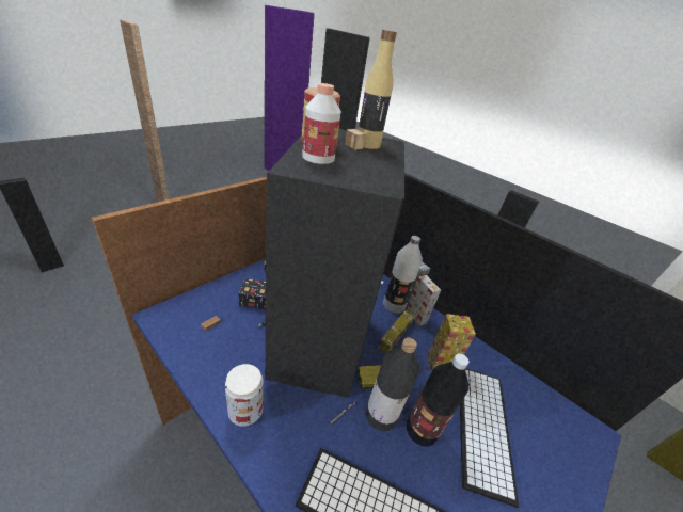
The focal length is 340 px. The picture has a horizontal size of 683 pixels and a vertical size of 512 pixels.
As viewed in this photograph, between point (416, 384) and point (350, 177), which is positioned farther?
point (416, 384)

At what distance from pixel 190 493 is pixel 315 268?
1.261 metres

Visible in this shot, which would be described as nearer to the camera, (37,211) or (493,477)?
(493,477)

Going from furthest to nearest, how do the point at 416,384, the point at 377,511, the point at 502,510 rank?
the point at 416,384 → the point at 502,510 → the point at 377,511

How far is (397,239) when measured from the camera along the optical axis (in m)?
1.428

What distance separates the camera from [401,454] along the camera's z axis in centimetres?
85.7

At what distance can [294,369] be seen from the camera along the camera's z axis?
0.923 meters

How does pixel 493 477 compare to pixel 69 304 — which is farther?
pixel 69 304

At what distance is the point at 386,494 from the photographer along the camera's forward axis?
2.523 feet

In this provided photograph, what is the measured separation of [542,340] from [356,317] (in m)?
0.757

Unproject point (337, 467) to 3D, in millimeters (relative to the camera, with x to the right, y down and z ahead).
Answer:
(-9, 502, 797)

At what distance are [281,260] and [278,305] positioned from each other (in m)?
0.134

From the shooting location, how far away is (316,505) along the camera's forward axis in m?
0.731

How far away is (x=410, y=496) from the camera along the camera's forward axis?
2.534 ft

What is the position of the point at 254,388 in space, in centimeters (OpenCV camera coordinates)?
(-20.4, 31.2, 78.9)

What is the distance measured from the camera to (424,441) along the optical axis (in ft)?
2.844

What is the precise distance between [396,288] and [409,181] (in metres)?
0.414

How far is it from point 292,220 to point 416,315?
744 mm

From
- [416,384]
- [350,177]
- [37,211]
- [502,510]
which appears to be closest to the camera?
[350,177]

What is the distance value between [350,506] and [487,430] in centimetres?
42.8

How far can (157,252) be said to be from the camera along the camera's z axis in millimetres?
1084

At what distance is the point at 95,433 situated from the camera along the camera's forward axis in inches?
58.25

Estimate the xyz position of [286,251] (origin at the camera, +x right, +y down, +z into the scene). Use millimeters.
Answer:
(-113, -10, 694)
